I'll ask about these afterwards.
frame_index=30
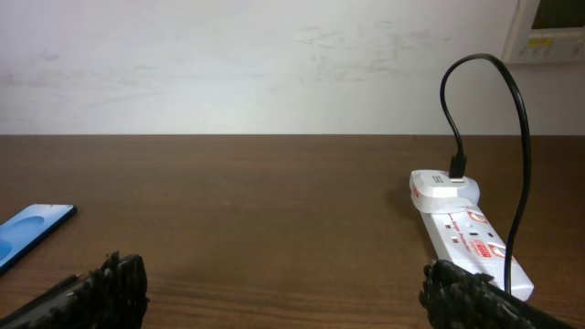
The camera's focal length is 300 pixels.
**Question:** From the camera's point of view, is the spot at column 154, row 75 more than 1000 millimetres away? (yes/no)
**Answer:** No

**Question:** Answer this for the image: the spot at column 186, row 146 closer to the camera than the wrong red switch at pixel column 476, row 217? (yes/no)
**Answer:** No

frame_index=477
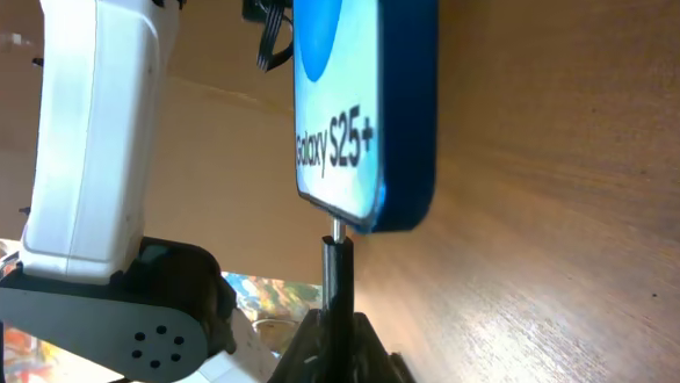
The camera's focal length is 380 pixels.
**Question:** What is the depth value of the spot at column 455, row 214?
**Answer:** 506 millimetres

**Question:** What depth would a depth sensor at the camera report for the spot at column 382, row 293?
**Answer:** 686 millimetres

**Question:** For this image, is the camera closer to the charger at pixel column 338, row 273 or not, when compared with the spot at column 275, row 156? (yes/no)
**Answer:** Yes

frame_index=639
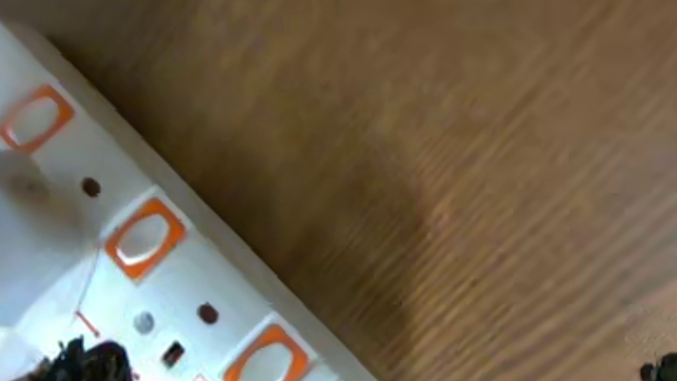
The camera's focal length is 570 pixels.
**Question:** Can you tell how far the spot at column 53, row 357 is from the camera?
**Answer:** 182 millimetres

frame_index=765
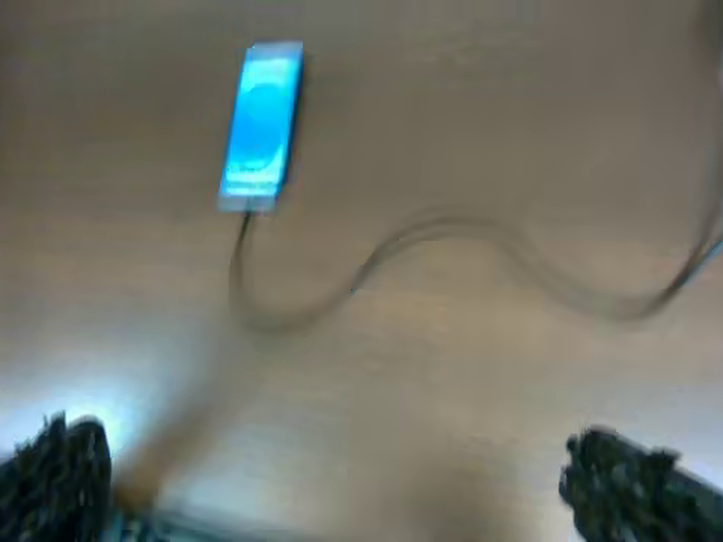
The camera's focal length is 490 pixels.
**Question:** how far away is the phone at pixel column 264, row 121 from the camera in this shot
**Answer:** 533 millimetres

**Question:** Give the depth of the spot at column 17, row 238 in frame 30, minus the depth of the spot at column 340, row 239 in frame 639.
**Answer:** 180 millimetres

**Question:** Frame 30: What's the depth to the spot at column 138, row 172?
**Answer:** 517 millimetres

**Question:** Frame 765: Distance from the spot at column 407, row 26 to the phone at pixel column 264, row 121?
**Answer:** 181 millimetres

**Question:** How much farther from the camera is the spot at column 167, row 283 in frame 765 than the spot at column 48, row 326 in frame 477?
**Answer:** 318 millimetres

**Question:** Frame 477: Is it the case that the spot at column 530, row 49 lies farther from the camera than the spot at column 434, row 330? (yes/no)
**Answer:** No

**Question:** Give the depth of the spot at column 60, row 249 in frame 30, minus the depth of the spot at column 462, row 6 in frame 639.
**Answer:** 186 millimetres

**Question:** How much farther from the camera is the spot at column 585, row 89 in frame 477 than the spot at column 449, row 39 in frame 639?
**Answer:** 171 millimetres

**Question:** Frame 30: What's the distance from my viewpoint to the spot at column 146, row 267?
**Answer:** 325 millimetres

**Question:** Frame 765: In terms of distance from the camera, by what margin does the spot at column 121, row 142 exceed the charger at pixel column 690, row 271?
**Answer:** 204 millimetres

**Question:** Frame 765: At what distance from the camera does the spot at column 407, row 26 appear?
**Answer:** 511 millimetres

